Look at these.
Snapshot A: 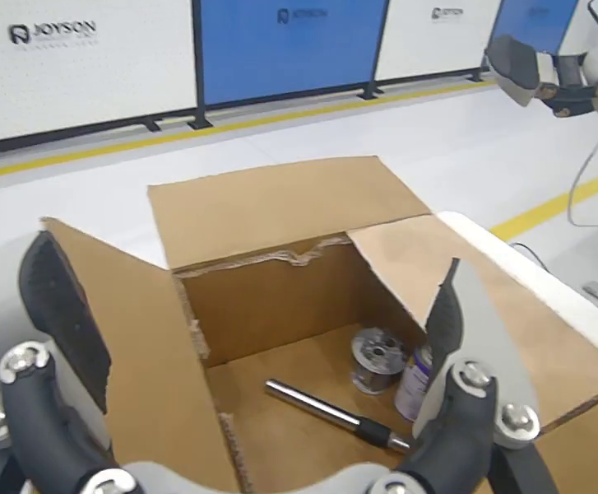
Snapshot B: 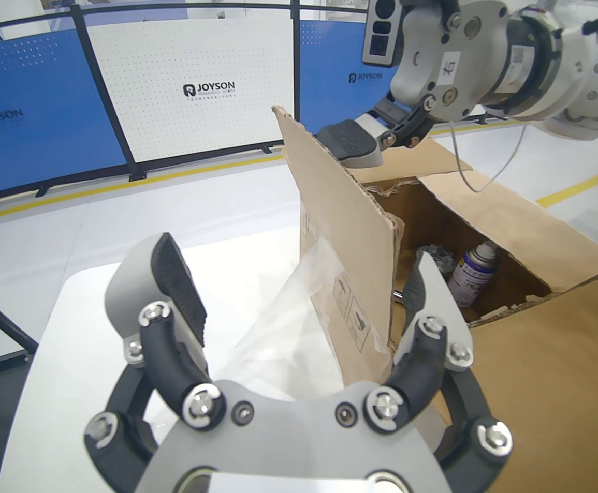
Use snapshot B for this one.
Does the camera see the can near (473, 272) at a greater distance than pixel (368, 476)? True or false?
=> True
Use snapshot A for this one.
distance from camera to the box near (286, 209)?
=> 0.43 m
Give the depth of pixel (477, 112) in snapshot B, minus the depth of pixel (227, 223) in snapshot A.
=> 2.78 m
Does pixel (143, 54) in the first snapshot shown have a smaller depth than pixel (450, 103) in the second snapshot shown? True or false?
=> False
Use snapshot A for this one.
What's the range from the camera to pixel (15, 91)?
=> 1.76 m
